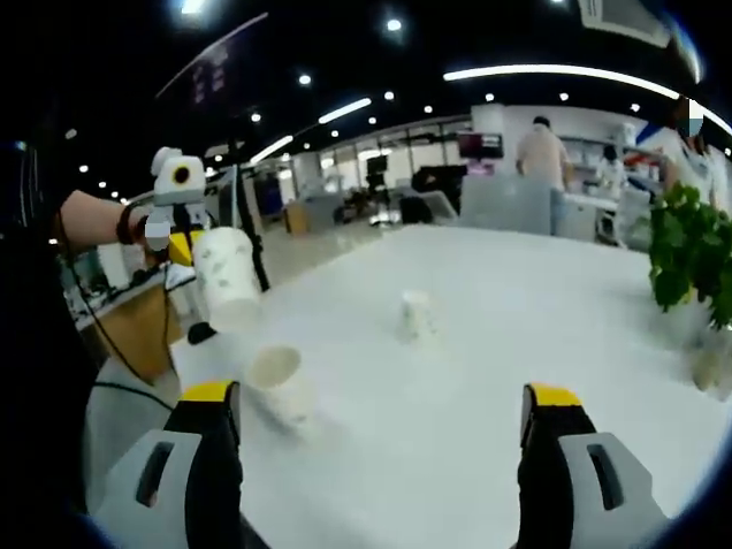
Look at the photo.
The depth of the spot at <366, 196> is 5.38 m.
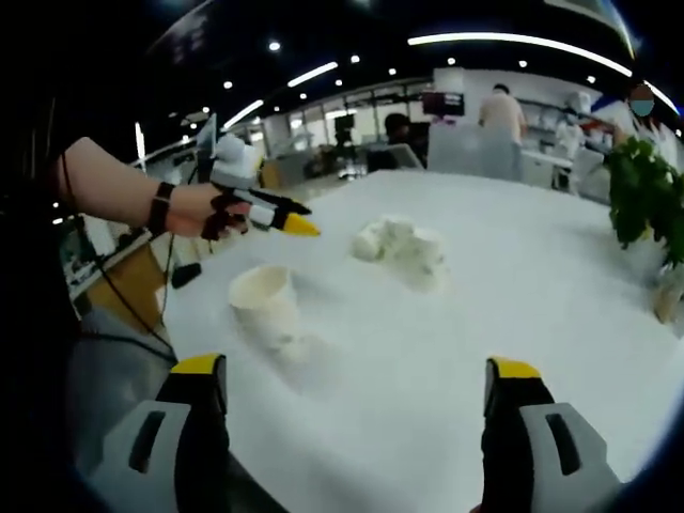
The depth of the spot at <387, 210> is 0.64 m.
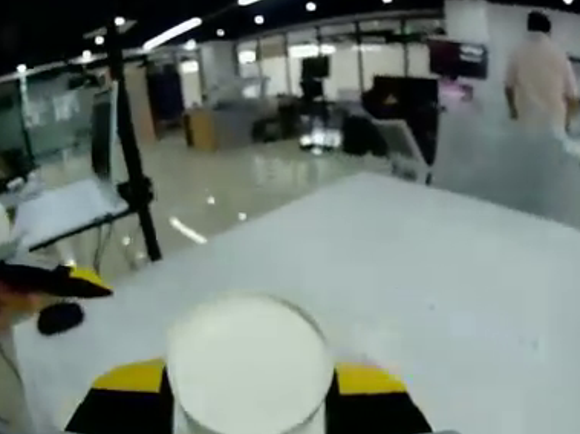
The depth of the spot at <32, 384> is 0.32 m.
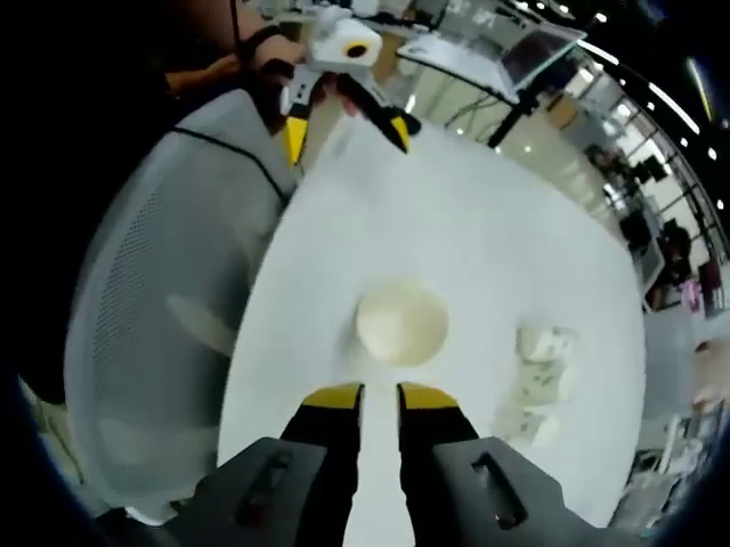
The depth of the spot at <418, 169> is 0.38 m.
